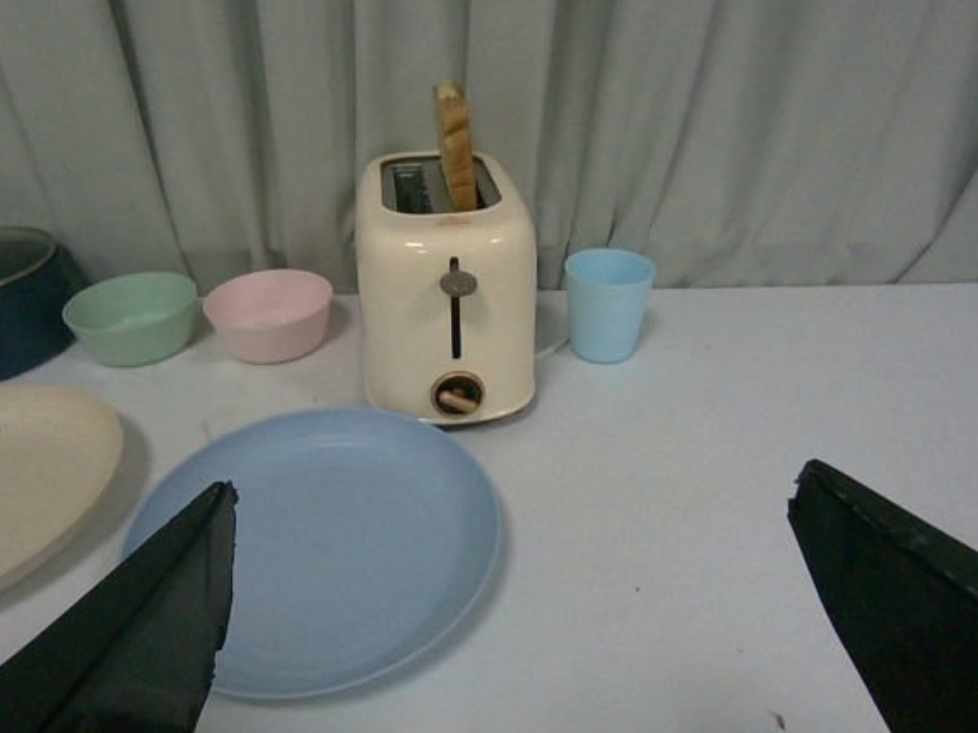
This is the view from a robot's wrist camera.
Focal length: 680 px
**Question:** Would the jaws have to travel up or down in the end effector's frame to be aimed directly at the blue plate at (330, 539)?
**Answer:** Down

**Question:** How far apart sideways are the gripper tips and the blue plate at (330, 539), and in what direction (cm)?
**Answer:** Left 7.3 cm

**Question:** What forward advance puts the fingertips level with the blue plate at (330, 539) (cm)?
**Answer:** 23.2 cm

